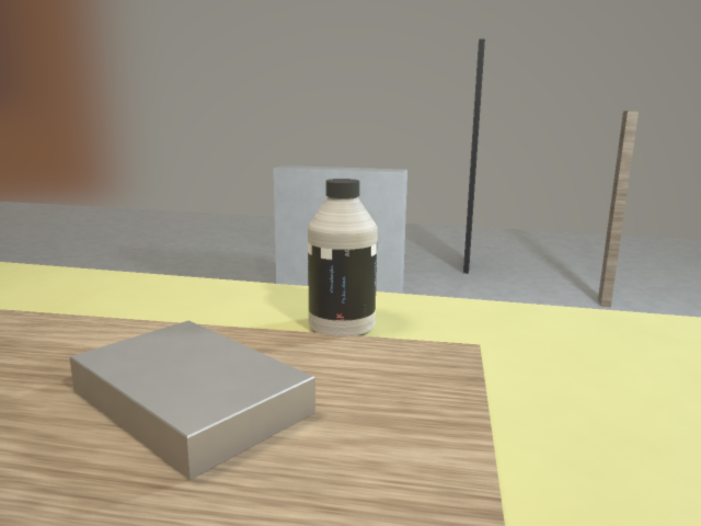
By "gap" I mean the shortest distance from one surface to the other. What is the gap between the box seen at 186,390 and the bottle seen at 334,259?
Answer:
Roughly 3.9 inches
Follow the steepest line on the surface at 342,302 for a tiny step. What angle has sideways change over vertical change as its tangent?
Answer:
Roughly 0°
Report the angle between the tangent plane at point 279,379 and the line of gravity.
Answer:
Roughly 90°
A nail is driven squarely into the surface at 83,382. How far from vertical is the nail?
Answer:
Roughly 90°
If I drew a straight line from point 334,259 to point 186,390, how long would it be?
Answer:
Roughly 7.1 inches
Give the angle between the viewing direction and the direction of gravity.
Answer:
Roughly 74°
